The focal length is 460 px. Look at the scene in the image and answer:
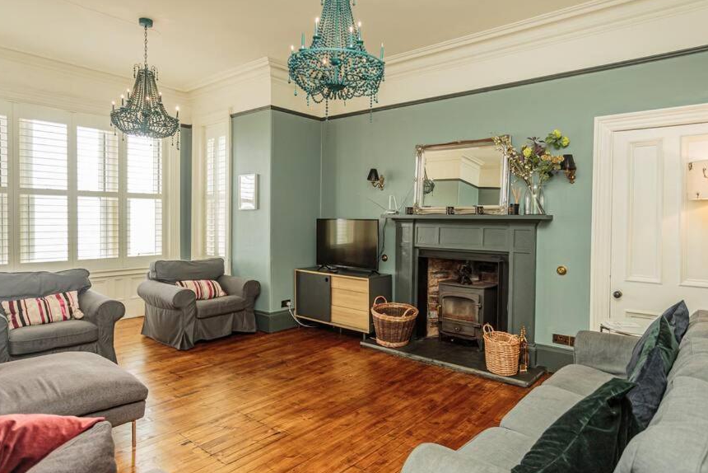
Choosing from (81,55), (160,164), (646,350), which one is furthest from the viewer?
(160,164)

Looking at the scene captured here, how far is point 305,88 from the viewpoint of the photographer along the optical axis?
2.81 metres

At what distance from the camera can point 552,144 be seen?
4.09 m

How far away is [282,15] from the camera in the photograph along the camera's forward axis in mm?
4153

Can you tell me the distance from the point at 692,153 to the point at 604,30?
4.15ft

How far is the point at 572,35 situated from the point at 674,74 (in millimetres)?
904

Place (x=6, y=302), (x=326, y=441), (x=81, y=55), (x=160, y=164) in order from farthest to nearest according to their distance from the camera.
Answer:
(x=160, y=164) > (x=81, y=55) > (x=6, y=302) > (x=326, y=441)

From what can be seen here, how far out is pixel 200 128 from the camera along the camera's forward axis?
21.1 ft

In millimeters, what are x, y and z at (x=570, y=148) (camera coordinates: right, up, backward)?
(1912, 771, -4018)

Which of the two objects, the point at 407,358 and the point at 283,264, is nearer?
the point at 407,358

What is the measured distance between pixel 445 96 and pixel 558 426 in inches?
160

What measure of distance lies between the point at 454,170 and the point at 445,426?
2.64 meters

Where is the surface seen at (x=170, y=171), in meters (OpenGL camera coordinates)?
(-2.57, 0.91, -6.49)

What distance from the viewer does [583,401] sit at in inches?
53.4

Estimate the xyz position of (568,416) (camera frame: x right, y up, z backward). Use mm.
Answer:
(642, -539, -1347)

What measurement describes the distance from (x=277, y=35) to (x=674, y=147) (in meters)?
3.66

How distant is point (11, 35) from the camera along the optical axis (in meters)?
4.73

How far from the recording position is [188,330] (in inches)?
188

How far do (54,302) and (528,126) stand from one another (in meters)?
4.58

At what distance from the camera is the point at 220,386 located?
3.73 metres

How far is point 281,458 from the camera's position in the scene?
2600mm

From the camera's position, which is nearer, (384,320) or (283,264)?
(384,320)

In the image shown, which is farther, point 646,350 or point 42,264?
point 42,264
